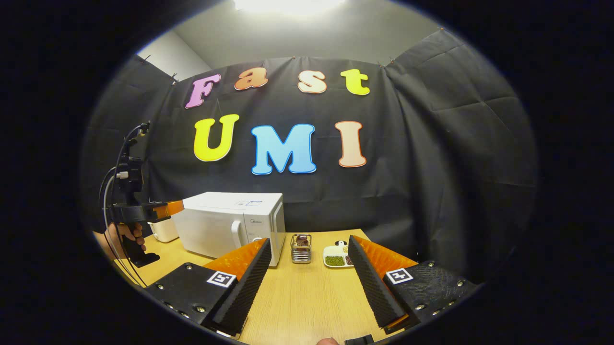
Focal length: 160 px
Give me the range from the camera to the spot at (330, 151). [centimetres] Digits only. 82.3
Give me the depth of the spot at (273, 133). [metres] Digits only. 0.804
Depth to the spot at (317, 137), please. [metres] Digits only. 0.821
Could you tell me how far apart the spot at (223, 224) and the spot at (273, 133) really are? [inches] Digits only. 23.4
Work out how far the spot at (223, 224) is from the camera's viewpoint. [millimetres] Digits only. 415
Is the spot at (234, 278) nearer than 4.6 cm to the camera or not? Nope.
